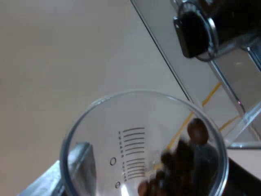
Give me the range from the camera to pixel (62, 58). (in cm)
Approximately 43.7 centimeters.
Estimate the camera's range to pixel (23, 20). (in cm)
That's 40.4 centimeters.
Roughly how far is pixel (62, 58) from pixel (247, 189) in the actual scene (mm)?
411 millimeters
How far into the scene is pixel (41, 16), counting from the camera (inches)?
The depth is 16.4 inches.
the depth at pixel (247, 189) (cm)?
Close to 7.2 centimeters.
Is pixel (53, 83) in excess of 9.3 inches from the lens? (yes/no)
yes
